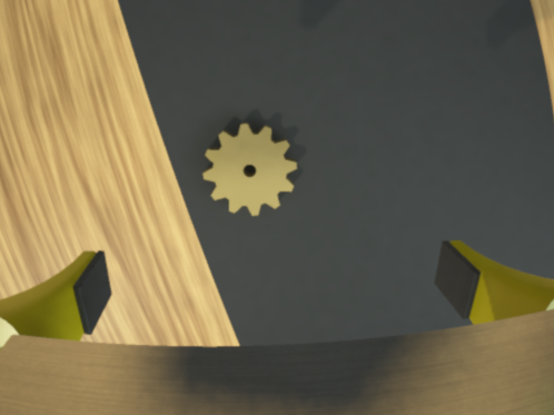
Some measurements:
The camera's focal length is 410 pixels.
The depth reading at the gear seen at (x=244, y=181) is 8.8 inches.
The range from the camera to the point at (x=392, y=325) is 10.5 inches.
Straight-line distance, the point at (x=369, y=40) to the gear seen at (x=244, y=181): 4.2 inches.
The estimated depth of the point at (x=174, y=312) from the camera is 10.1 inches.
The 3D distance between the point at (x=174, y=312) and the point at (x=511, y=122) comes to 10.0 inches.
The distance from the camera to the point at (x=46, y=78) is 8.2 inches.
